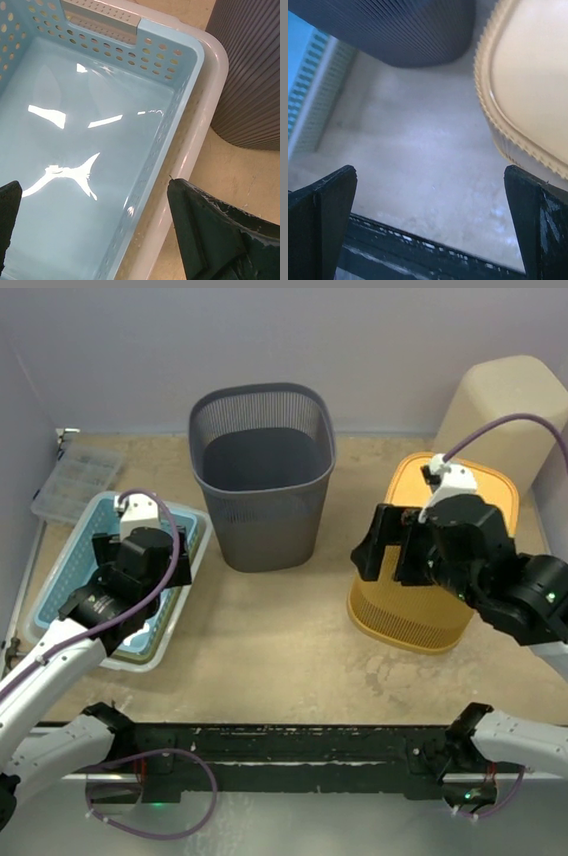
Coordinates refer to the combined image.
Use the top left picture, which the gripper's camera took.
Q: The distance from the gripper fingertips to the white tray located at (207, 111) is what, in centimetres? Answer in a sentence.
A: The separation between the fingertips and the white tray located at (207, 111) measures 13.2cm.
